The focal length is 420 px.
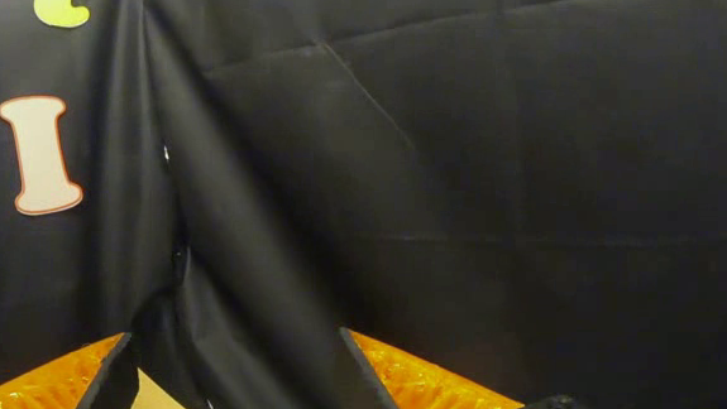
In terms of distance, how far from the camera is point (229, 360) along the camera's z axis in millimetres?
862

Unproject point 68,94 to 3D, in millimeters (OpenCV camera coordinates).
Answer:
(-697, -304, 743)

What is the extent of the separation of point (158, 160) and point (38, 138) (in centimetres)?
31.7

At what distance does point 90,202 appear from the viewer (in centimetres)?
78.2

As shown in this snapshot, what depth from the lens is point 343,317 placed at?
0.786 metres

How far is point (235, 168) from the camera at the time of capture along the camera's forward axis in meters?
0.827

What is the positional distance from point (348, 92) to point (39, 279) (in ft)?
2.544

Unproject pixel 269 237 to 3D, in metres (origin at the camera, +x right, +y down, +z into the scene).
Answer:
(-0.188, 0.079, 0.801)

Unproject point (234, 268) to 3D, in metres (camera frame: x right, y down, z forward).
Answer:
(-0.272, 0.161, 0.830)

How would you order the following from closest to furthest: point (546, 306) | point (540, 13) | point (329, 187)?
point (540, 13) → point (546, 306) → point (329, 187)

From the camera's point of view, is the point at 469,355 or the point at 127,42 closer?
the point at 469,355

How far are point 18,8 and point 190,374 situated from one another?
1.181 metres

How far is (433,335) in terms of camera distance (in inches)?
27.52

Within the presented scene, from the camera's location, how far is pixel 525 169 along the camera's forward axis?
58.9 centimetres

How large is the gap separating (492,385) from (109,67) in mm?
1234

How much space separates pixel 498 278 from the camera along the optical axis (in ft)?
2.087

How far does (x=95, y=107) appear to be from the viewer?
0.817 meters

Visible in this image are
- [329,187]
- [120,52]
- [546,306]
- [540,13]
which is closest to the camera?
[540,13]

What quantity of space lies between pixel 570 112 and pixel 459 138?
7.46 inches

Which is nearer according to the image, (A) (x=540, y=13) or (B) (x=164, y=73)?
(A) (x=540, y=13)

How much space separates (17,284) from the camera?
582 mm

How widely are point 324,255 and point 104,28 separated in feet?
3.029

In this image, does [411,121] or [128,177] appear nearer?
[411,121]
